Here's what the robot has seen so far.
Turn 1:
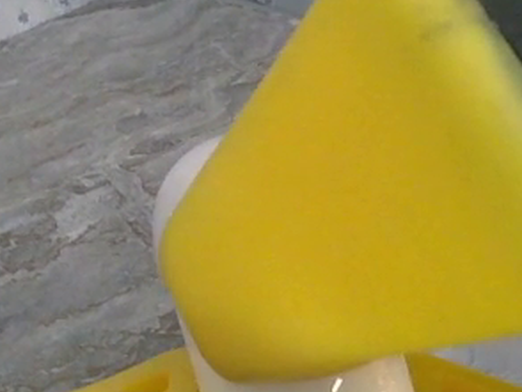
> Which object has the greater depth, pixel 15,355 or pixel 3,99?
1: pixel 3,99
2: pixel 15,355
1
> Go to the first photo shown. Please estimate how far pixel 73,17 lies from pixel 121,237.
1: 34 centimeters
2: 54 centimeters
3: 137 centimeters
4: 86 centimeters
1
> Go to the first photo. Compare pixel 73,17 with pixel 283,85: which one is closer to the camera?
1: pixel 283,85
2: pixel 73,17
1
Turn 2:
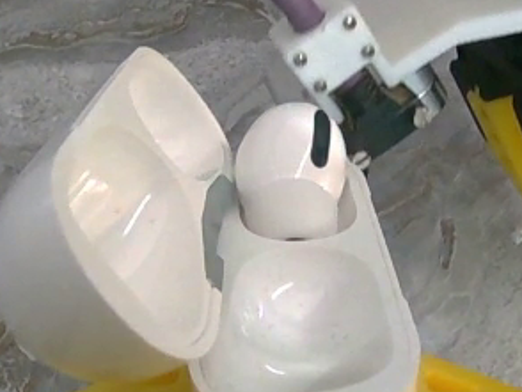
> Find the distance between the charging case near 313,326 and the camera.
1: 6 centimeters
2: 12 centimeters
1
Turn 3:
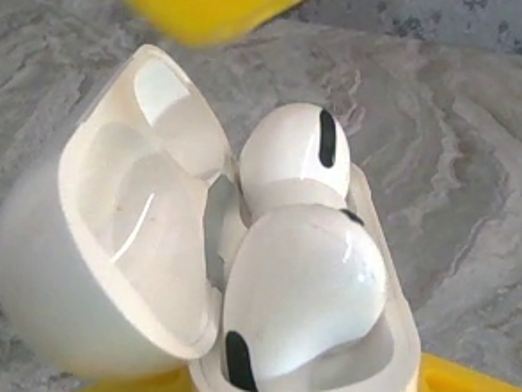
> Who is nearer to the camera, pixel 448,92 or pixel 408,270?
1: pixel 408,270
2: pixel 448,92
1
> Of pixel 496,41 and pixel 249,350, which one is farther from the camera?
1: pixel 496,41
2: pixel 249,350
1
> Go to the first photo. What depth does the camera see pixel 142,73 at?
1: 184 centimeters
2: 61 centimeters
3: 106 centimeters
2
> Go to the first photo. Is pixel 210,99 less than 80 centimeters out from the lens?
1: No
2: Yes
2
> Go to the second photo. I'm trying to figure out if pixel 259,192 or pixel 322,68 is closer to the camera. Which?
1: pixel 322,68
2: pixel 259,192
2
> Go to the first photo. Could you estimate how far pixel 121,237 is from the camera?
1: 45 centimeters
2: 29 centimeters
1
